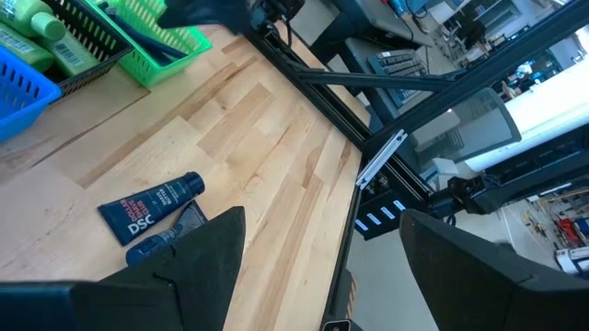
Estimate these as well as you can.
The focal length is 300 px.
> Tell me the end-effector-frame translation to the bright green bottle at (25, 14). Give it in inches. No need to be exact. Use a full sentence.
The gripper should go 11 in left, 4 in up and 8 in forward.
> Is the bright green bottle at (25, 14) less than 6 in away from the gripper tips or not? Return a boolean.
False
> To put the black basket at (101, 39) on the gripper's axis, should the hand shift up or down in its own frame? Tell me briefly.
Move up.
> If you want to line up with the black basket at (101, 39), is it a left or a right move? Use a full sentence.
To grasp the black basket at (101, 39), the jaws have to slide left.
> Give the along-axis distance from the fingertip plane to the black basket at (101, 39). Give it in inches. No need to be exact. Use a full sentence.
Only counting the approach direction, the black basket at (101, 39) is forward of the fingertip plane by 11 in.
